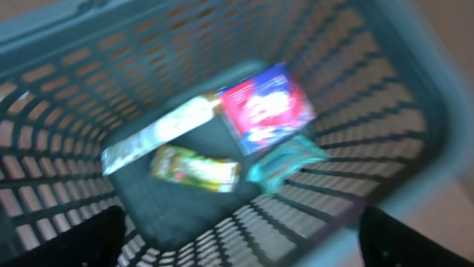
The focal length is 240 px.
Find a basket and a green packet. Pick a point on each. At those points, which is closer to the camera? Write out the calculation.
Basket: pixel (101, 69), depth ≈ 26.3 cm
Green packet: pixel (298, 152), depth ≈ 41.6 cm
Comparison: 26.3 < 41.6
Closer: basket
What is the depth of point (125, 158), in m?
0.394
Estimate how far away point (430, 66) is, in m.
0.239
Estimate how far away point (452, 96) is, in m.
0.236
